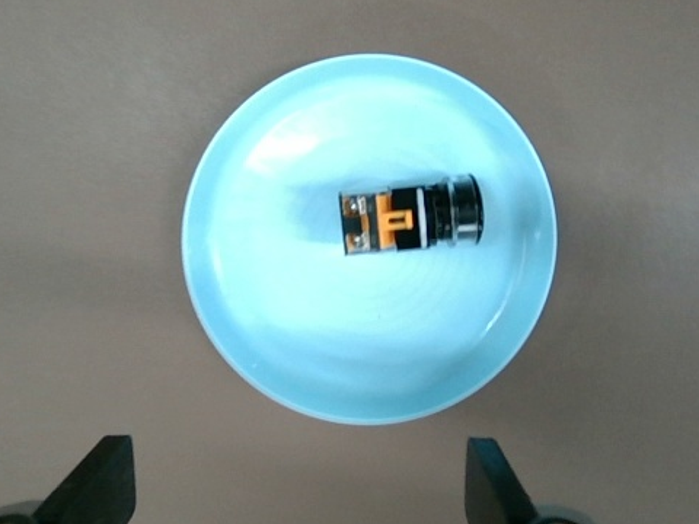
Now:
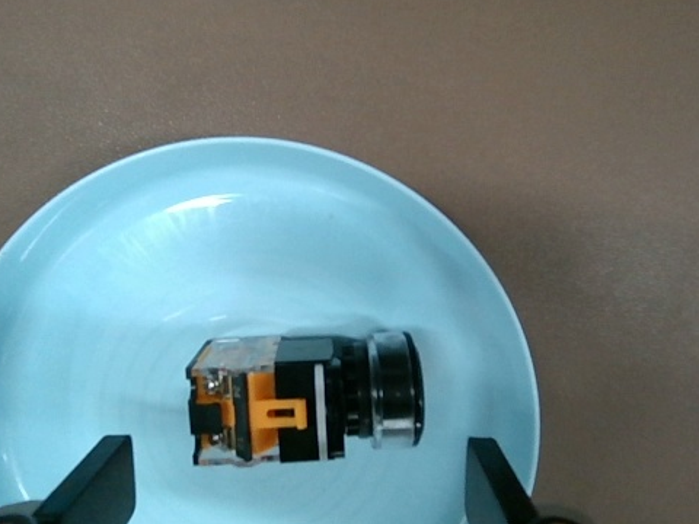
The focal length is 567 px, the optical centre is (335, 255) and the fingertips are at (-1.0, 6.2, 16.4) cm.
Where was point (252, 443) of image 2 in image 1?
[380, 239]
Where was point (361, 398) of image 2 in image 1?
[445, 211]
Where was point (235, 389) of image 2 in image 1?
[368, 206]
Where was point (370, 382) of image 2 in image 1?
[450, 202]
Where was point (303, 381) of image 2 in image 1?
[410, 199]
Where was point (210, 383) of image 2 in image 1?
[352, 205]
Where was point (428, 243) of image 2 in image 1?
[481, 118]
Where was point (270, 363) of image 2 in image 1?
[387, 190]
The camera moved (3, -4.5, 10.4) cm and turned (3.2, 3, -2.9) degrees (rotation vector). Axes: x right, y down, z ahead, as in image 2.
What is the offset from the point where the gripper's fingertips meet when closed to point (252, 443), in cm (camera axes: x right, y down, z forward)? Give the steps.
In image 1: (380, 239)
Lens distortion: small
Without the rotation = (380, 239) rotated by (-3.2, -3, 2.9) degrees = (350, 272)
Disparity in y = 272 − 443 = -171 px
Pixels from centre = 272 − 255 = 17 px
Depth = (focal length × move down − pixels from centre × move ahead) / disparity = (567 × (-4.5) − 17 × 10.4) / (-171) = (-2551.5 − 176.8) / (-171) = -2728.3 / (-171) = 16.0 cm
Right of the camera = (x − centre x) × depth / focal length = (252 − 335) × 16.0 / 567 = -2.3 cm
Down from the camera = (y − centre y) × depth / focal length = (443 − 255) × 16.0 / 567 = 5.3 cm
Offset = (right, down, depth) − fingertips = (-2.3, 5.3, 16.0) − (-1.0, 6.2, 16.4) = (-1.3, -0.9, -0.4) cm
Would the fingertips close on that exact spot? yes
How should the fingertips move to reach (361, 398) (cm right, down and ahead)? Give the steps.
In image 1: (445, 211)
Lens distortion: small
Without the rotation = (445, 211) rotated by (-3.2, -3, 2.9) degrees = (416, 248)
Disparity in y = 248 − 398 = -150 px
Pixels from centre = 248 − 255 = -7 px
Depth = (focal length × move down − pixels from centre × move ahead) / disparity = (567 × (-4.5) − (-7) × 10.4) / (-150) = (-2551.5 − (-72.8)) / (-150) = -2478.7 / (-150) = 16.5 cm
Right of the camera = (x − centre x) × depth / focal length = (361 − 335) × 16.5 / 567 = 0.8 cm
Down from the camera = (y − centre y) × depth / focal length = (398 − 255) × 16.5 / 567 = 4.2 cm
Offset = (right, down, depth) − fingertips = (0.8, 4.2, 16.5) − (-1.0, 6.2, 16.4) = (1.8, -2.0, 0.1) cm
Would the fingertips close on that exact spot? no
